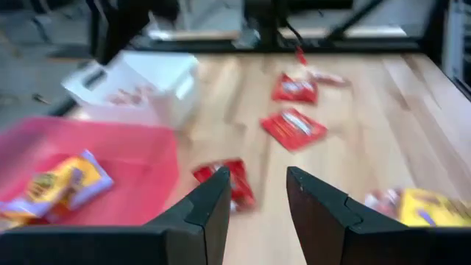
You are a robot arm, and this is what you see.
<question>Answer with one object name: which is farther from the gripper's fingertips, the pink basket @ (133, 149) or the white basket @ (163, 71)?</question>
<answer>white basket</answer>
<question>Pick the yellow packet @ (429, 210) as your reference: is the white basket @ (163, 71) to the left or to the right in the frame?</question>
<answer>left</answer>
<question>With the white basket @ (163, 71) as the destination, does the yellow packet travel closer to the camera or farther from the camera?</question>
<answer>farther</answer>
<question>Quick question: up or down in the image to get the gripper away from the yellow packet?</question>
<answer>up</answer>
